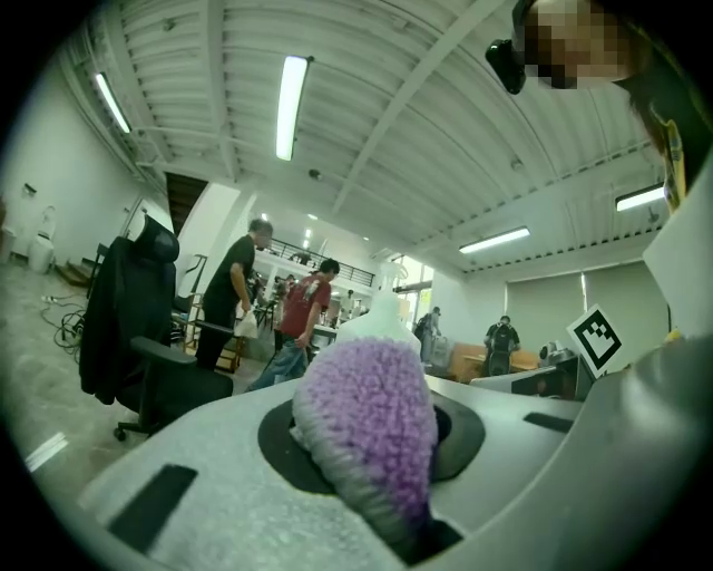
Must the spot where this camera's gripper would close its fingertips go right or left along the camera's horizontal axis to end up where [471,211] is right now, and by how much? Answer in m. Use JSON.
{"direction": "right", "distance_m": 1.721}

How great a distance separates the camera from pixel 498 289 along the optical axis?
11.662 feet

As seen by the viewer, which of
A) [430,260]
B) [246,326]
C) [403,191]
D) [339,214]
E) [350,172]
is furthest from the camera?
[430,260]

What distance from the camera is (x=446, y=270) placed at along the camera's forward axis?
4.168m

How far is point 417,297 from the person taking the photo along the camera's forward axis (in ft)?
19.117

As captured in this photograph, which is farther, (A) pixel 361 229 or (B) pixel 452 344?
(B) pixel 452 344

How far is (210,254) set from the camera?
2.050 metres

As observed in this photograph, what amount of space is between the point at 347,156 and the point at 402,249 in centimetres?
225.9

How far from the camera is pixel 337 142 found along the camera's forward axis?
1.711 metres

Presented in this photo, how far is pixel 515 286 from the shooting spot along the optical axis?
3.286 meters

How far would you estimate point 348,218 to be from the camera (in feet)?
10.443

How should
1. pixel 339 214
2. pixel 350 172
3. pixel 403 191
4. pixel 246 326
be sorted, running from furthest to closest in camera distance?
pixel 339 214 → pixel 403 191 → pixel 350 172 → pixel 246 326

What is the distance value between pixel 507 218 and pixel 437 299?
11.380 ft

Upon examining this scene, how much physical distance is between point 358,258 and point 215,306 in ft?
17.678

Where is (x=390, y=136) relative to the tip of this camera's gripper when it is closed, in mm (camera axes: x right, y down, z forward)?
(304, -1723, 1403)

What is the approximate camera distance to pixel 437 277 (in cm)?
535.9

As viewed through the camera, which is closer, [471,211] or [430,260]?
[471,211]

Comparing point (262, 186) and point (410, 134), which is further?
point (262, 186)

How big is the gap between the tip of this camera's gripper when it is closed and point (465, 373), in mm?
4368

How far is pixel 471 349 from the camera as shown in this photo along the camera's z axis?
358.6 cm

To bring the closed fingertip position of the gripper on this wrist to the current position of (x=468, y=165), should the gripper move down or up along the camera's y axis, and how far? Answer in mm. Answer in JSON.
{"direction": "up", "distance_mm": 1492}

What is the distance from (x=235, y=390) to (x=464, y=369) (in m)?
4.202

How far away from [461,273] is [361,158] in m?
4.080

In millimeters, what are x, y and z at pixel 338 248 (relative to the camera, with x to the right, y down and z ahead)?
(-893, -1386, 6075)

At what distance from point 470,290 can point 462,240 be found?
1824mm

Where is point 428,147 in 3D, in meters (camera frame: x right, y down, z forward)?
(0.747, -1.569, 1.530)

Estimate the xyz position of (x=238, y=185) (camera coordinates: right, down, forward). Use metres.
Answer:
(-2.160, -1.755, 2.312)
